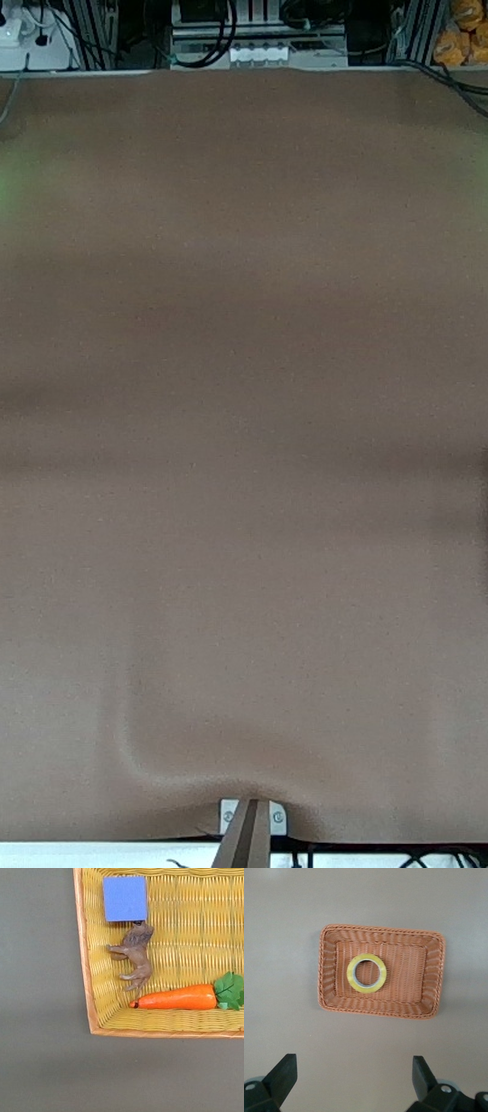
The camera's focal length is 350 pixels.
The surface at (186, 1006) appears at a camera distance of 55.9 centimeters.
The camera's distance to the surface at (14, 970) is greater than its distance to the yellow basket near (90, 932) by 9.2 centimeters.
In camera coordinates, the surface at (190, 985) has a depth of 57.6 centimeters.
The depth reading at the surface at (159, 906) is 57.2 centimeters.
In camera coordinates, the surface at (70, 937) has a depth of 61.2 centimeters.
